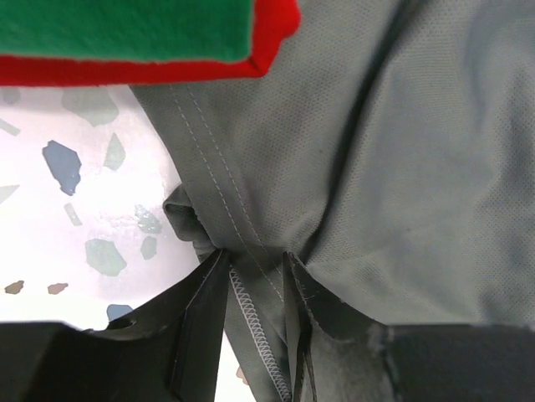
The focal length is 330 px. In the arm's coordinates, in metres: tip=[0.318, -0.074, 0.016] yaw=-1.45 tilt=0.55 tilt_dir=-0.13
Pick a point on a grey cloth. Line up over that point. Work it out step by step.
Grey cloth: at (426, 240)
Going straight down, the gripper lands at: (253, 252)
Error right in the image ≈ 0.091 m
Error up in the image ≈ -0.001 m
Image right, in the arm's axes = (cos(yaw), sin(yaw)) = (cos(-1.45), sin(-1.45)) = (0.121, -0.993)
Image up, in the arm's axes = (-sin(yaw), cos(yaw)) = (0.993, 0.121)
Move = error right × image right + error up × image up = 0.091 × (0.121, -0.993) + (-0.001) × (0.993, 0.121) = (0.010, -0.090) m
New position = tip + move = (0.318, -0.074) + (0.010, -0.090) = (0.328, -0.164) m
Length of the move = √(0.010² + (-0.090)²) = 0.091 m
Lined up before the move (within 0.02 m)? 0.091 ≥ 0.02, so no
